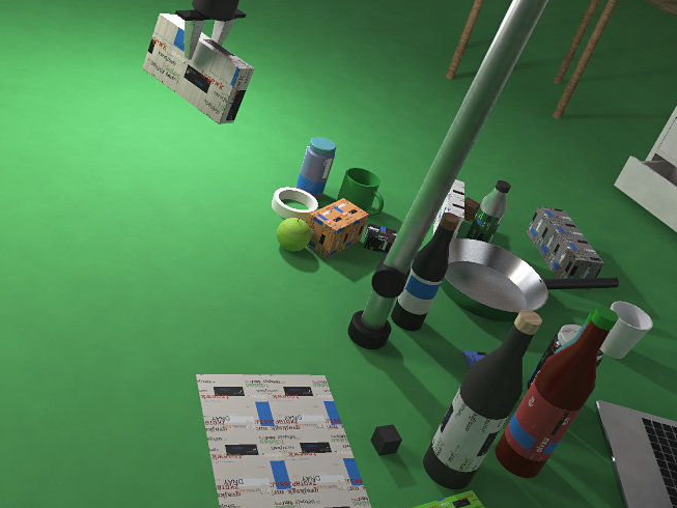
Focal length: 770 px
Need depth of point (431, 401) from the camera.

Roughly 1.3 m from the viewpoint.

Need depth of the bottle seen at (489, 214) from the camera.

Roughly 1.6 m from the viewpoint.

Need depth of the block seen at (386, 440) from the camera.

Roughly 1.1 m from the viewpoint.

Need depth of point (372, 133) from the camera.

Roughly 2.1 m from the viewpoint.

